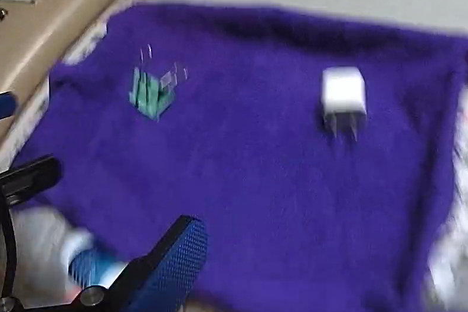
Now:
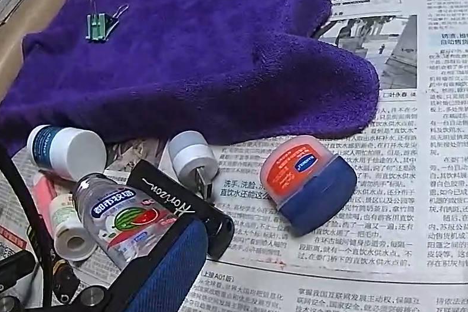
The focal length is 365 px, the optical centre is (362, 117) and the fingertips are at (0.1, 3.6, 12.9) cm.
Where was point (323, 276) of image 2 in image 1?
out of view
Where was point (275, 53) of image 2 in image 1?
out of view
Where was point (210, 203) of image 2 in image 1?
out of view
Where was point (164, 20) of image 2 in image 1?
[238, 137]
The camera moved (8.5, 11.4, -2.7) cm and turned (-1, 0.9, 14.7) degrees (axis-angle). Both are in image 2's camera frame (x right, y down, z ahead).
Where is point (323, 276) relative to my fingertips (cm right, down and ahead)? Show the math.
Match in image 1: out of view, so can't triangulate
Estimated depth ≈ 14.2 cm
Right of the camera ≈ -1.6 cm
Down from the camera ≈ 6.7 cm
Offset = (right, down, depth) - fingertips = (-1.6, 6.7, 14.2) - (0.1, 3.6, 12.9) = (-1.7, 3.1, 1.3) cm
Is that point where the fingertips would close? no
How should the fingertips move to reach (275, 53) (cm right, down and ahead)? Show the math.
Match in image 1: out of view, so can't triangulate
Estimated depth ≈ 16.4 cm
Right of the camera = (x - centre x) * depth / focal length = (275 - 362) * 16.4 / 365 = -3.9 cm
Down from the camera = (y - centre y) * depth / focal length = (53 - 117) * 16.4 / 365 = -2.9 cm
Offset = (right, down, depth) - fingertips = (-3.9, -2.9, 16.4) - (0.1, 3.6, 12.9) = (-4.0, -6.5, 3.5) cm
Is that point where the fingertips would close? no
